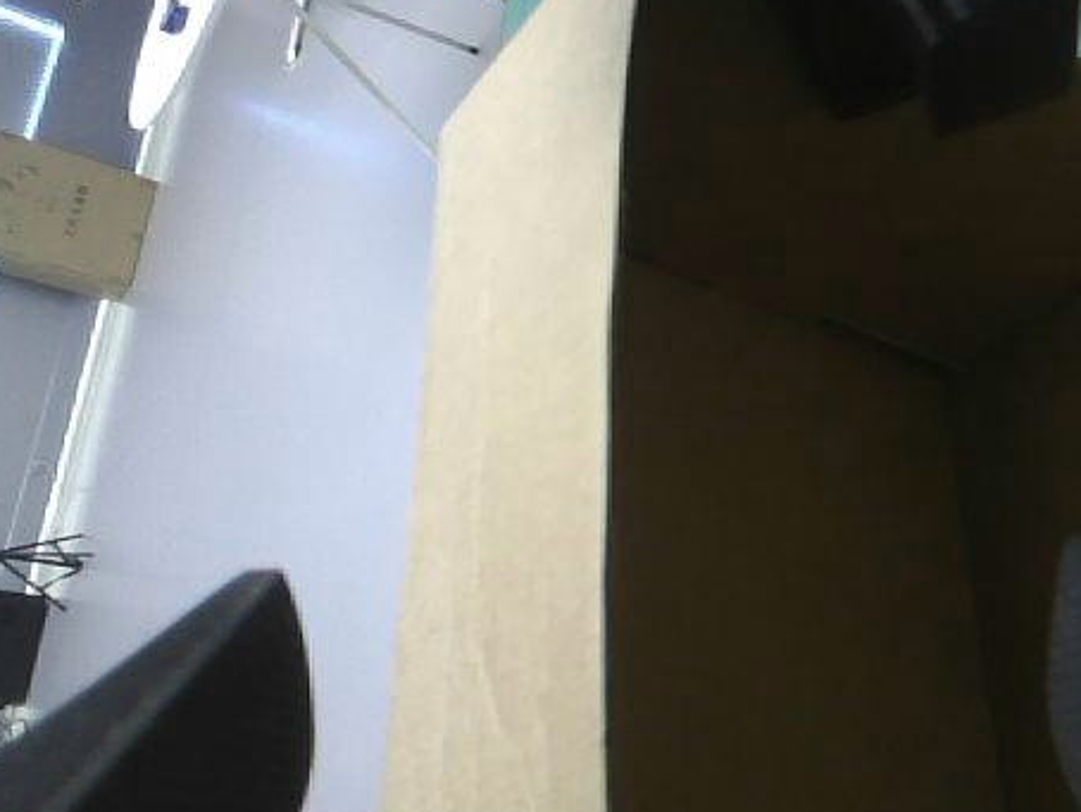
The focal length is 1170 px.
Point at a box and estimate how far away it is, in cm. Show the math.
Position in the image: (48, 213)
Endpoints: (30, 277), (66, 154)
Size in the image = sqrt((66 - 30)^2 + (277 - 154)^2) = 128 px
Physical size ≈ 42.3 cm
Distance from the camera = focal length * physical size / size in the image = 1170 * 42.3 / 128 = 386.6 cm
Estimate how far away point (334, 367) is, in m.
2.673
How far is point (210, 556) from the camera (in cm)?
286.8
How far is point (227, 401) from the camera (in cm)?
312.5
